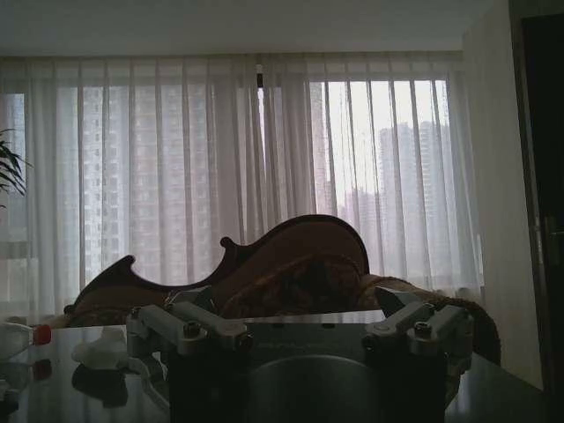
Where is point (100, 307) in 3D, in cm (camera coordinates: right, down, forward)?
(-86.7, 45.7, 166.2)

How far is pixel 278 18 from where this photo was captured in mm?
1999

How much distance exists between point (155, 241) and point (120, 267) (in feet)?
1.909

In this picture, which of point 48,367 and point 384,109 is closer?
point 48,367

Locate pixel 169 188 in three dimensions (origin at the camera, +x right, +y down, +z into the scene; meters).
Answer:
(-0.789, -0.183, 2.501)

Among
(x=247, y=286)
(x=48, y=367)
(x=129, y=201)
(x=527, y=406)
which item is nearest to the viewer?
(x=527, y=406)

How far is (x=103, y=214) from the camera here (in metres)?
2.455

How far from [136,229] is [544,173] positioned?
2459mm

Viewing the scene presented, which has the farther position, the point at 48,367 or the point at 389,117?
the point at 389,117

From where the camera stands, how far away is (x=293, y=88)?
2645 mm

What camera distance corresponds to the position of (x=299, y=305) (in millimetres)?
1632

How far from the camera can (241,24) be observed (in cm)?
205.3

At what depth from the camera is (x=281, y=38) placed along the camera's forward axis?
7.393 feet

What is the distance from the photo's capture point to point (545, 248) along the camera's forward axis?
162.1 cm

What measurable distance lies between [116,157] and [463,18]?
8.046 ft

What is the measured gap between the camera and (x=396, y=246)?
8.474 feet

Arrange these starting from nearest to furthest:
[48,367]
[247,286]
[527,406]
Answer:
[527,406]
[48,367]
[247,286]

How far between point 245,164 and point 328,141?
65.3 centimetres

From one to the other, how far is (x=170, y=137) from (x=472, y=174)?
2326 millimetres

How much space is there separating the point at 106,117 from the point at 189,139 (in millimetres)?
629

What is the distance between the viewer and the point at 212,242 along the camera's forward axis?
2.498 meters

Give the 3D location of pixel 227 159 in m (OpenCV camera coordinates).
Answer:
(-0.373, -0.401, 2.552)

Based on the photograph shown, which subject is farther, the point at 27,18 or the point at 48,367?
the point at 27,18
